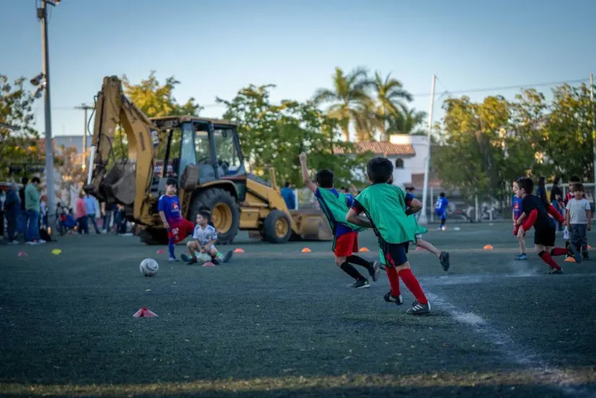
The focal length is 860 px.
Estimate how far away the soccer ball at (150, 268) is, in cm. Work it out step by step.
Edge pixels: (139, 267), (159, 267)
True size: about 30.1 cm
Apparent size = 159 - 139 = 20 px
Depth = focal length * true size / apparent size = 860 * 30.1 / 20 = 1294.3 cm
